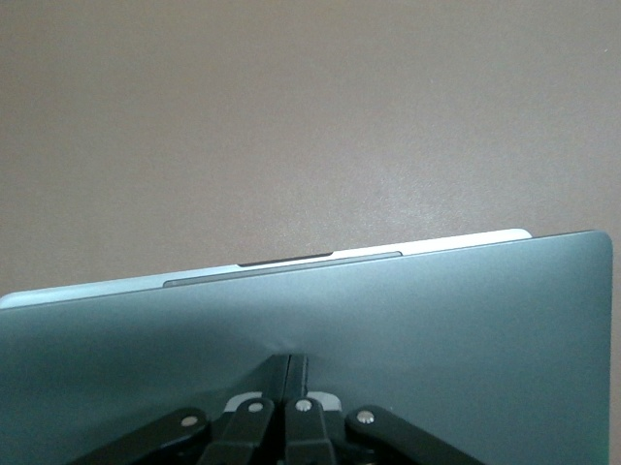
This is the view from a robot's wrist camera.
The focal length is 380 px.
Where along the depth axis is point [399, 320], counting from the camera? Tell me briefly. Looks like 16.5cm.
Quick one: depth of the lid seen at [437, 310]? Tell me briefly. Looks like 16.5cm.
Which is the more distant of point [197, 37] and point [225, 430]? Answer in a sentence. The more distant is point [197, 37].
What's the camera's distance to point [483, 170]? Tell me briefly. 24.0cm.
